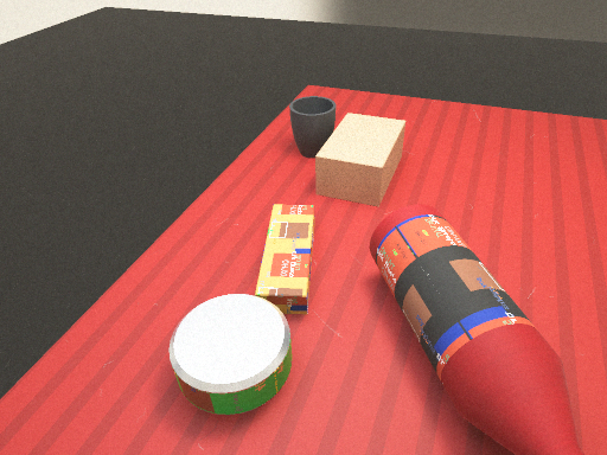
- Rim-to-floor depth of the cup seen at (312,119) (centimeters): 6.0cm
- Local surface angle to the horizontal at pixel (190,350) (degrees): 0°
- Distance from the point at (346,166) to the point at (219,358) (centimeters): 24.8cm
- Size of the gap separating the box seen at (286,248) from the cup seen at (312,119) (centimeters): 12.3cm
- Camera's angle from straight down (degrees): 51°
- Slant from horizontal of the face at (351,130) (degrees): 0°
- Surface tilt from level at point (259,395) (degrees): 90°
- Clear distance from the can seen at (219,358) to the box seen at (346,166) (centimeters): 18.6cm
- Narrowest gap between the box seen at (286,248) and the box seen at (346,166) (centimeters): 4.8cm
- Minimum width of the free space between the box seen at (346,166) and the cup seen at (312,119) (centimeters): 1.0cm
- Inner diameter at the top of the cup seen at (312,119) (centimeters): 4.9cm
